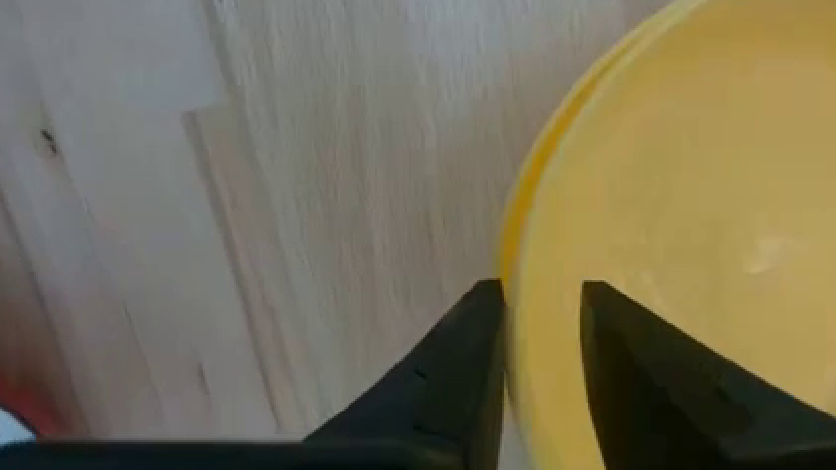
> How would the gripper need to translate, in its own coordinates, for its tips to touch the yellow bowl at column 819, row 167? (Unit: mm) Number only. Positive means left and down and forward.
-62, -13, +35
